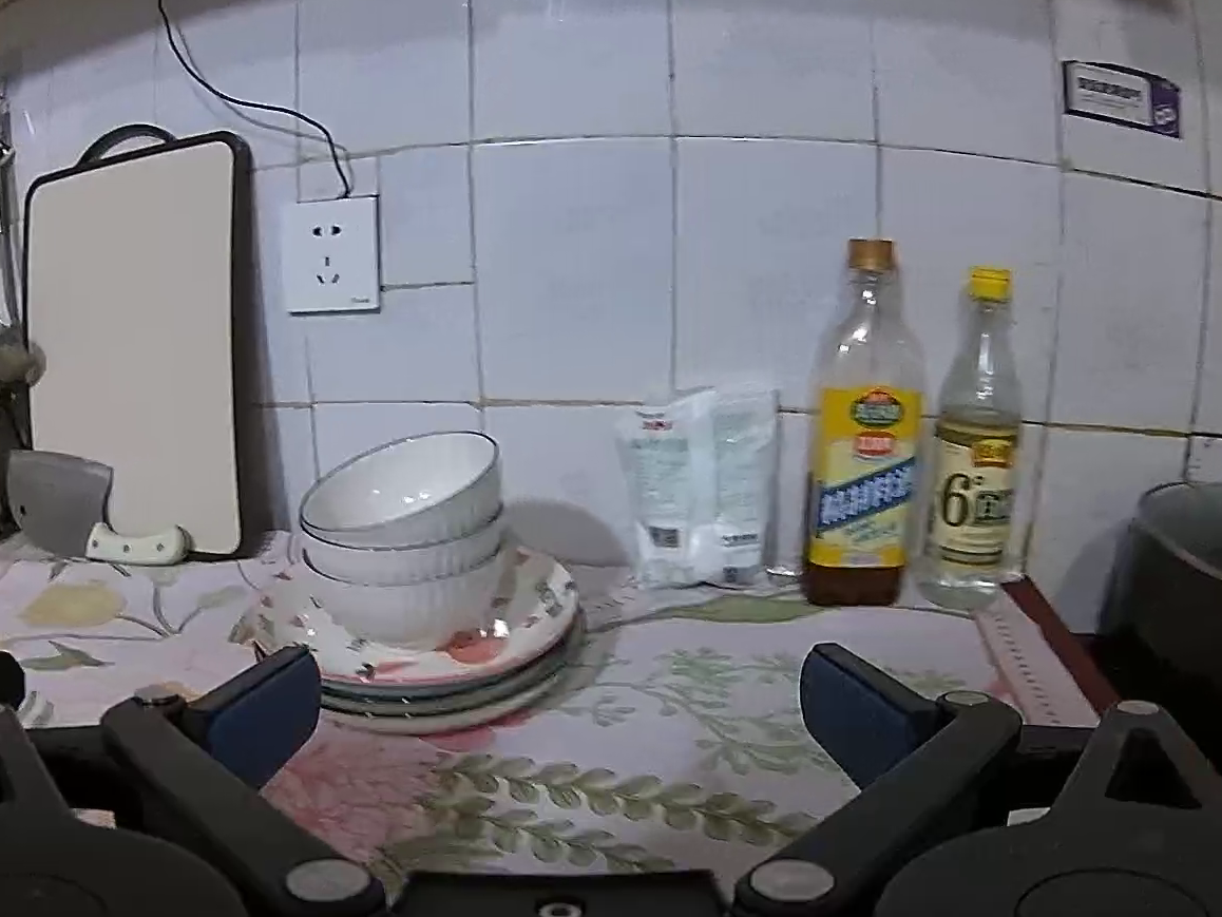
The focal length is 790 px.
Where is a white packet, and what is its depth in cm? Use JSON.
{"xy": [667, 438], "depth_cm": 56.7}
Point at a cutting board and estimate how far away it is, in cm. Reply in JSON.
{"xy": [128, 239], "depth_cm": 60.8}
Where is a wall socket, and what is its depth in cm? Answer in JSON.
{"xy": [327, 239], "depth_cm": 59.7}
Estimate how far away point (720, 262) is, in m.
0.555
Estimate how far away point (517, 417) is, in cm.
61.9
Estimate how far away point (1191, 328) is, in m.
0.483
